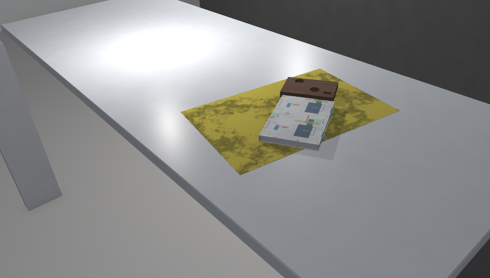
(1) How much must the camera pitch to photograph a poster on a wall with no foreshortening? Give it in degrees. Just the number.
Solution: 34
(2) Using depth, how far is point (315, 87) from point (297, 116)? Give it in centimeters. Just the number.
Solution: 14.2
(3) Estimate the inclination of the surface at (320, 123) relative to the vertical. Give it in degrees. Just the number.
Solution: 90
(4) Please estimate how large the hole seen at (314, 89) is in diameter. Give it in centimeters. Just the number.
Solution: 2.3
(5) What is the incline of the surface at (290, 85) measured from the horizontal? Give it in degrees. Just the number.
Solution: 0
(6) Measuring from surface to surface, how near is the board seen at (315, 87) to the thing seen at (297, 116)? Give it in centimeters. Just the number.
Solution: 1.4
